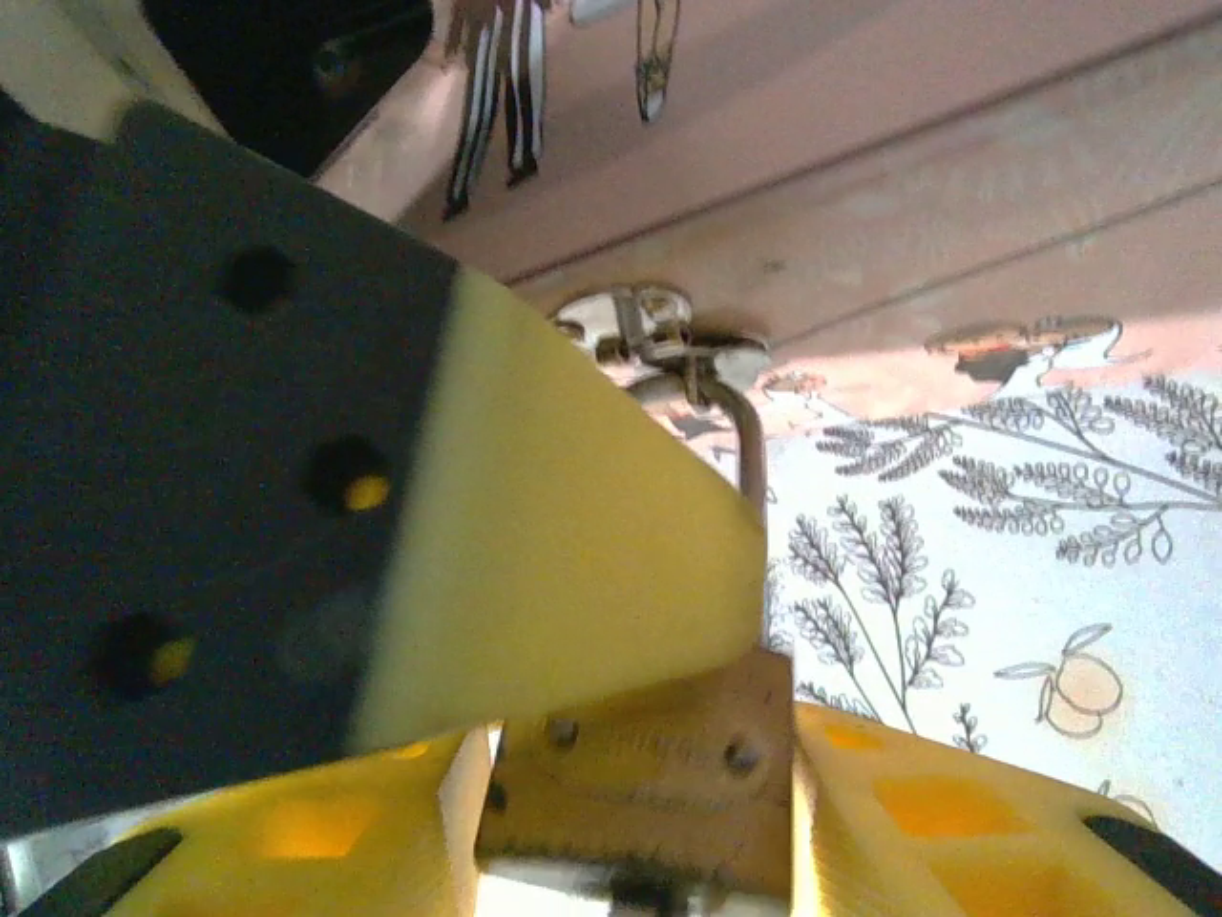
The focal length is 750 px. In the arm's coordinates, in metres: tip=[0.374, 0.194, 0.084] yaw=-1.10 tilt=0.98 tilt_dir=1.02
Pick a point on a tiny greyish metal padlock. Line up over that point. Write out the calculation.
Tiny greyish metal padlock: pixel (640, 765)
Spot straight below the gripper: (626, 742)
Error right in the image ≈ 0.009 m
Error up in the image ≈ -0.002 m
Image right, in the arm's axes = (cos(yaw), sin(yaw)) = (cos(-1.10), sin(-1.10)) = (0.454, -0.891)
Image up, in the arm's axes = (-sin(yaw), cos(yaw)) = (0.891, 0.454)
Move = error right * image right + error up * image up = 0.009 * (0.454, -0.891) + (-0.002) * (0.891, 0.454) = (0.002, -0.009) m
Target = tip + move = (0.374, 0.194) + (0.002, -0.009) = (0.376, 0.185) m
Distance to move = sqrt(0.002^2 + (-0.009)^2) = 0.009 m
Lined up to begin with (within 0.02 m)? 0.009 < 0.02, so yes
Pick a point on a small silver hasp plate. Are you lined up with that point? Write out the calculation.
Small silver hasp plate: pixel (652, 327)
Spot straight below the gripper: (626, 742)
Error right in the image ≈ 0.010 m
Error up in the image ≈ 0.053 m
Image right, in the arm's axes = (cos(yaw), sin(yaw)) = (cos(-1.10), sin(-1.10)) = (0.454, -0.891)
Image up, in the arm's axes = (-sin(yaw), cos(yaw)) = (0.891, 0.454)
Move = error right * image right + error up * image up = 0.010 * (0.454, -0.891) + 0.053 * (0.891, 0.454) = (0.052, 0.015) m
Target = tip + move = (0.374, 0.194) + (0.052, 0.015) = (0.426, 0.209) m
Distance to move = sqrt(0.052^2 + 0.015^2) = 0.054 m
Lined up (within 0.02 m)? 0.054 >= 0.02, so no
